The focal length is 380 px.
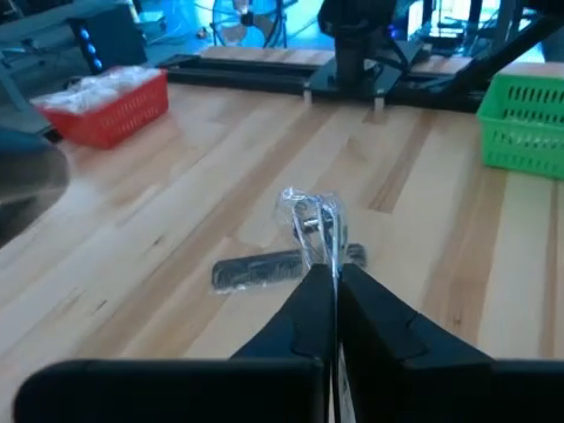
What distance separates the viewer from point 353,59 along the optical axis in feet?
1.636

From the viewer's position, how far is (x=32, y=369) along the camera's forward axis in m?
0.279

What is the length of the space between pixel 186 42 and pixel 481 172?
4070 mm

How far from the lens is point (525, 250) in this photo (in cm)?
29.2

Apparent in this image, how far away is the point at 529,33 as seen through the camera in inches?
15.00

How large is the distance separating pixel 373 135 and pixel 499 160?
0.147m

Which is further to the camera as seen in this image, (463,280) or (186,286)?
(186,286)

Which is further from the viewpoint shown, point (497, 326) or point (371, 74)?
point (371, 74)

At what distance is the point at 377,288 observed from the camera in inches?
3.40

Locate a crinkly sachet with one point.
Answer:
(311, 220)

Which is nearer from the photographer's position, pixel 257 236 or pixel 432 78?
pixel 257 236

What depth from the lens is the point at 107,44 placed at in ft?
11.157

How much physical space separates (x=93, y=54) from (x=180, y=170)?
11.580 ft

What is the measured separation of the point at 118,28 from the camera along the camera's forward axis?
342.4 centimetres

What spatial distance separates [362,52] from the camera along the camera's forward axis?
493 millimetres

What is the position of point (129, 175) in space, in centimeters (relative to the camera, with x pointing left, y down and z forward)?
(18.2, -4.3, 46.9)

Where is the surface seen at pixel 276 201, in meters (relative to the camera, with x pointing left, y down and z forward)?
(0.004, -0.010, 0.380)

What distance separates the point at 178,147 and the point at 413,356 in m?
0.489
